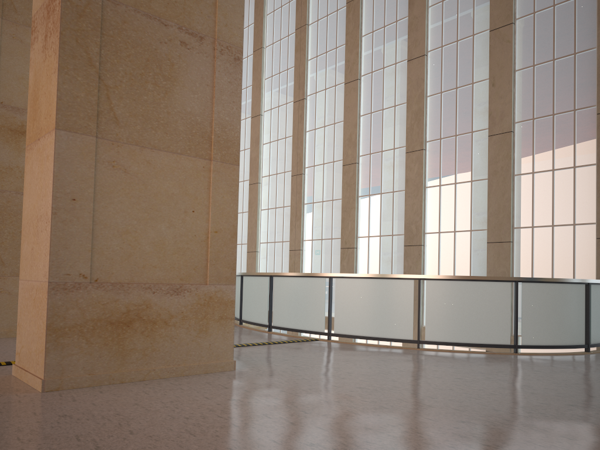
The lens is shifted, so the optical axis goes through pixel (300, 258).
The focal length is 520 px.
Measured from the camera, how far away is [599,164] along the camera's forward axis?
47.4 feet

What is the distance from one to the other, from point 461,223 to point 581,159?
416 cm

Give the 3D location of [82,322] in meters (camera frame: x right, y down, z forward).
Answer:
(-3.02, 0.88, 7.21)

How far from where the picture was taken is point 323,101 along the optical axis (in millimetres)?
23176

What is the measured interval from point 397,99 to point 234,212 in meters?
13.3

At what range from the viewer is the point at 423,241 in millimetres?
18819

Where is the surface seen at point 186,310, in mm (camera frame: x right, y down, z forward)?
(-1811, 819, 8281)

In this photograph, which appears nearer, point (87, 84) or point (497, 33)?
point (87, 84)

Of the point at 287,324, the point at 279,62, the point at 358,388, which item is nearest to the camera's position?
the point at 358,388

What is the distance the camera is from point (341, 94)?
22343mm

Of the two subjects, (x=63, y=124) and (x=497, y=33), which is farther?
(x=497, y=33)

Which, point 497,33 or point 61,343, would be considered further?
point 497,33

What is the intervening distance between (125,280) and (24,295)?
5.09ft

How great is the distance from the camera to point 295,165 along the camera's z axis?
24187 mm

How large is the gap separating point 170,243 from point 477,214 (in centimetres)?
1221

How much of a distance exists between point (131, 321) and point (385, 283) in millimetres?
6852

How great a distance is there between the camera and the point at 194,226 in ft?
27.7

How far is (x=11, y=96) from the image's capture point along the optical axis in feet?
41.4

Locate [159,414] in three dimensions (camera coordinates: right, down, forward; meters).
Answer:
(-1.59, 1.77, 5.89)

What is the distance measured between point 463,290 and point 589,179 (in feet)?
19.6

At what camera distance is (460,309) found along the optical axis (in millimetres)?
12088

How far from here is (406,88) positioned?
19.6 meters

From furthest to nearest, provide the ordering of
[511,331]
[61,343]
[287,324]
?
[511,331] > [287,324] > [61,343]
